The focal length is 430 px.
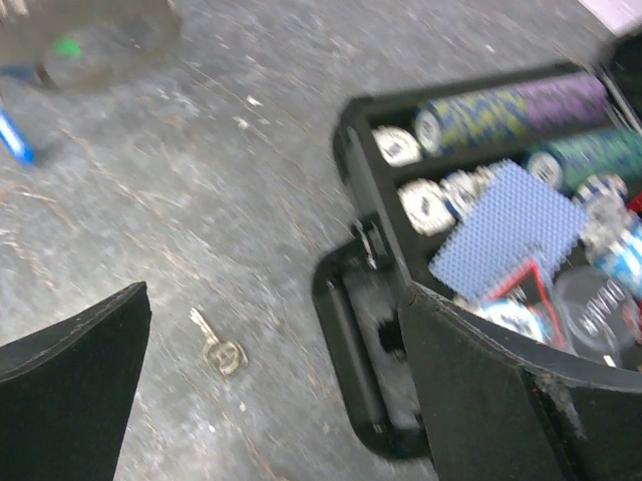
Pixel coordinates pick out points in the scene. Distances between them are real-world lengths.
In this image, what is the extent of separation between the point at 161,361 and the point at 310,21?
1.076 ft

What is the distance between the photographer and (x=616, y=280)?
28.9 centimetres

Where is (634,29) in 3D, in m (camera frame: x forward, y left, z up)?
(0.351, -0.235, 0.159)

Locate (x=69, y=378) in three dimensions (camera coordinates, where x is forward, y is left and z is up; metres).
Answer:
(0.087, 0.053, -0.029)

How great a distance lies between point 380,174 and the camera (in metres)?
0.293

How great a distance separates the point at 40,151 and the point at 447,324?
34.5cm

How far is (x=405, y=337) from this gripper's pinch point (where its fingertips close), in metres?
0.047

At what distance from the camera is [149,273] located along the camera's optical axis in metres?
0.305

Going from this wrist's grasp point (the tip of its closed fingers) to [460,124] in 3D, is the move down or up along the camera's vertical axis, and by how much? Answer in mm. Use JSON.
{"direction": "up", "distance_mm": 95}

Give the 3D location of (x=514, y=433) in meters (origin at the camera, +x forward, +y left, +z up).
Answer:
(0.081, -0.035, -0.035)

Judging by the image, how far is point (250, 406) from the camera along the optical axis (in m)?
0.285

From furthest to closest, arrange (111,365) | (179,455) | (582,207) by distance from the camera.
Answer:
(582,207), (179,455), (111,365)

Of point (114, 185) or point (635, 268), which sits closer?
point (635, 268)

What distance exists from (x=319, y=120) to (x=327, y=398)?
0.222 m

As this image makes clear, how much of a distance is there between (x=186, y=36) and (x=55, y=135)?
0.477 feet

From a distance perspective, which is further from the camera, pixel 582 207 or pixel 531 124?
pixel 531 124

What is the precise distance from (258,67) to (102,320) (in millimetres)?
326

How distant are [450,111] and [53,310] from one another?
0.306m

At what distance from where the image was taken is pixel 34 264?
0.965 feet

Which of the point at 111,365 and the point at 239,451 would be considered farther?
the point at 239,451

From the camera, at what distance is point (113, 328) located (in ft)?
0.362

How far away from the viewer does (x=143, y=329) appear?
138mm

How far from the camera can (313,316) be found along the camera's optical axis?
1.025ft

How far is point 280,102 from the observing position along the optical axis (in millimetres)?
371

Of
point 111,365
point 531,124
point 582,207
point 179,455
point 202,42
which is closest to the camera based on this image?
point 111,365

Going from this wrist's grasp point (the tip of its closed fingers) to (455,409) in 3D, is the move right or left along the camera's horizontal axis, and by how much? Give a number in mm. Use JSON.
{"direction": "right", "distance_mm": 48}

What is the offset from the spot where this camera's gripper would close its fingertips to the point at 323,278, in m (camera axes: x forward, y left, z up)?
(0.152, -0.017, -0.009)
